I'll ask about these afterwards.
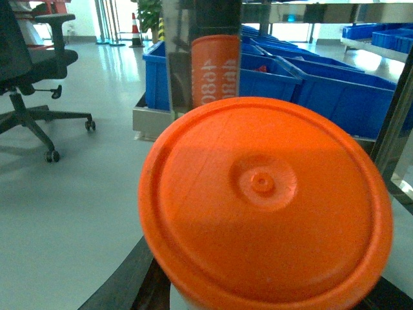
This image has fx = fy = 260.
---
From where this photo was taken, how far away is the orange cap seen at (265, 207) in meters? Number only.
0.061

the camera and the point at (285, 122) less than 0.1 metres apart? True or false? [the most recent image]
true

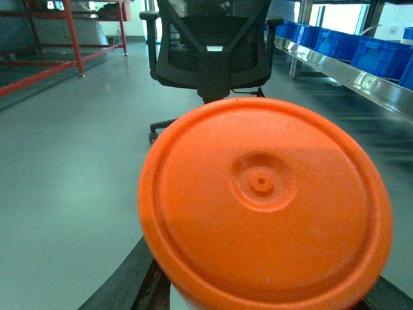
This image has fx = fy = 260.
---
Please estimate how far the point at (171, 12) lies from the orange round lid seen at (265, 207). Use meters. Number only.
1.045

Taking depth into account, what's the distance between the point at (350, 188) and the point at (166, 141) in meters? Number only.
0.046

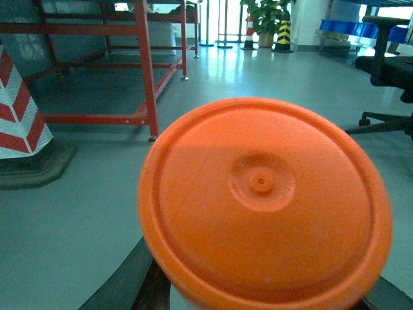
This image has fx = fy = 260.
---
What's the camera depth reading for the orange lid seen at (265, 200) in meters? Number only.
0.064

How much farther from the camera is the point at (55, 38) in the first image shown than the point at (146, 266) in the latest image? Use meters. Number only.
1.142

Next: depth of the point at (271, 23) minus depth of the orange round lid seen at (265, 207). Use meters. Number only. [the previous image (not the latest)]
1.077

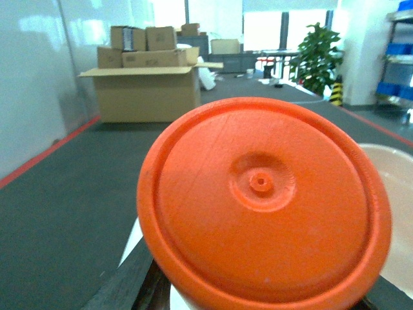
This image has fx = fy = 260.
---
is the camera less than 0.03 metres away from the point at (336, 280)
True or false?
false

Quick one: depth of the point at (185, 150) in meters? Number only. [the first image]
0.062

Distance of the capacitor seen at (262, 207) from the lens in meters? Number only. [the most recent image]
0.063

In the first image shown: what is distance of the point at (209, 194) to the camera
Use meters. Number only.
0.061

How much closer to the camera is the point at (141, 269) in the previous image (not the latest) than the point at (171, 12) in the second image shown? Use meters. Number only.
0.869

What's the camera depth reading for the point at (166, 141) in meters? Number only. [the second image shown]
0.063

